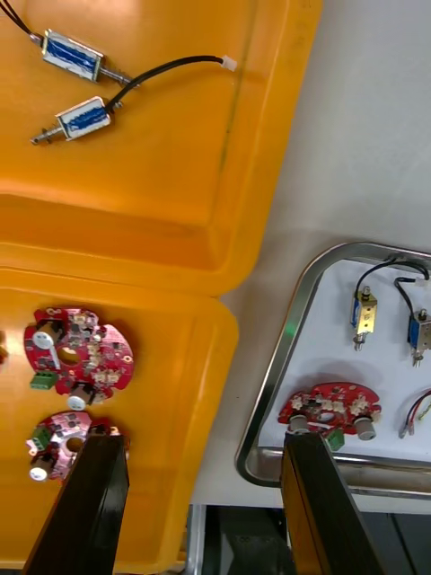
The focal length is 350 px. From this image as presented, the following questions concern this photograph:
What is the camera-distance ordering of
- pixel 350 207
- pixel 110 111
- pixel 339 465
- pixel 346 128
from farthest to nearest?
pixel 339 465, pixel 350 207, pixel 346 128, pixel 110 111

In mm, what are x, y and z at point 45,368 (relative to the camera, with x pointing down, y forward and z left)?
(75, 293, 135)

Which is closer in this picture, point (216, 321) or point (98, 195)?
point (216, 321)

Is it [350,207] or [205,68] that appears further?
[350,207]

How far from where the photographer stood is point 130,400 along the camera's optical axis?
1.047ft

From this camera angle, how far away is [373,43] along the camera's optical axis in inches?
8.28

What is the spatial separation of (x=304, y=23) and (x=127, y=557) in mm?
430

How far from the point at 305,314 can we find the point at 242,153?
14.9 cm

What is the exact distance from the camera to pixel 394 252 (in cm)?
23.6

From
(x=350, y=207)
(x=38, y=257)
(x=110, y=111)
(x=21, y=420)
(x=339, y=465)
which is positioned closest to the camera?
(x=38, y=257)

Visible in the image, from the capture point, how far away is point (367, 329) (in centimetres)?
27.9

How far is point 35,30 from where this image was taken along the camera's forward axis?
19.7 centimetres

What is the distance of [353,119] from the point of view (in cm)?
22.8

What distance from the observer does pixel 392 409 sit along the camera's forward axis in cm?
34.3

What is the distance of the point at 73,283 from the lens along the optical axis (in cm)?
19.5

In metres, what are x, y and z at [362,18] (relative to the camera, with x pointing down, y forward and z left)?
(-0.153, 0.205, -0.091)

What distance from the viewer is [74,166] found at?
230 mm

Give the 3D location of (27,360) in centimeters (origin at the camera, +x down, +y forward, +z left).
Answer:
(6.9, 29.4, 15.1)

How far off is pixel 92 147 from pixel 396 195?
21.2cm

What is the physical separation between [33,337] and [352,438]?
12.58 inches

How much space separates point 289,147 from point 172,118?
79mm

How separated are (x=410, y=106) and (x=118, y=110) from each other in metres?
0.19

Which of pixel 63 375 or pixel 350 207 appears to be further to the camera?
pixel 63 375
